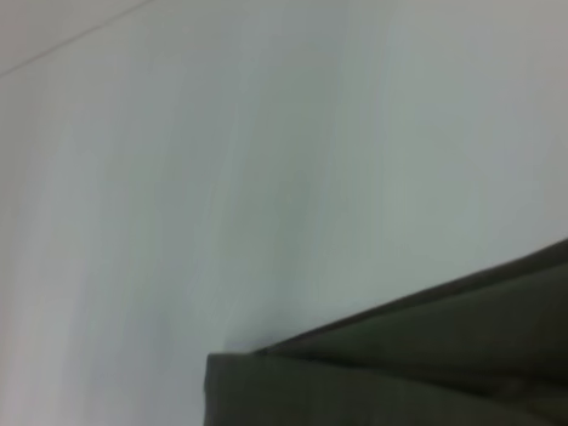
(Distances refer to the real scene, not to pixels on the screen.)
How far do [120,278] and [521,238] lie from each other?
28.5 cm

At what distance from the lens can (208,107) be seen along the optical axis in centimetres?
48.2

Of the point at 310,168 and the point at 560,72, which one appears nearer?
the point at 560,72

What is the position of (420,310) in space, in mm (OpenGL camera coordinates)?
(57, -41, -310)

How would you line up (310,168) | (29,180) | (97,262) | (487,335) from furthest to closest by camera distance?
(29,180) → (97,262) → (310,168) → (487,335)

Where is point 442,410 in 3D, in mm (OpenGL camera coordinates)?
(62, -78, -288)

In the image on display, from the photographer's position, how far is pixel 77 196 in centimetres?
58.3

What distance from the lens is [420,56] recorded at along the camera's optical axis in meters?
0.364

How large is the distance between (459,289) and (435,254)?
0.91 inches

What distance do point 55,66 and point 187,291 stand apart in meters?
0.359

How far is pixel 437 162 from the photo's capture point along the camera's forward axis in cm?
33.5

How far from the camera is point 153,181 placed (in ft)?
1.641

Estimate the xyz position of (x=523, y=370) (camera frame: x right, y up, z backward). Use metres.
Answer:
(0.087, -0.057, -0.268)

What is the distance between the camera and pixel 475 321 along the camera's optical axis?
11.40 inches

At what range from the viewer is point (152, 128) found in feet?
1.722

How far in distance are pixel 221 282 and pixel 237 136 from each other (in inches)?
3.65

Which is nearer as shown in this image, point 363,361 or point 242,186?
point 363,361

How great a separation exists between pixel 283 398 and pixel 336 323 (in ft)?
0.153

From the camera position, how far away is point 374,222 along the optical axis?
0.350 meters

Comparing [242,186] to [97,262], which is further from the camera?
[97,262]

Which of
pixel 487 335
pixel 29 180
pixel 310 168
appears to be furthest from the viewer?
pixel 29 180

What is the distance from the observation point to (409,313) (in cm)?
31.3

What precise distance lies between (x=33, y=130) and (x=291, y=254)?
15.95 inches
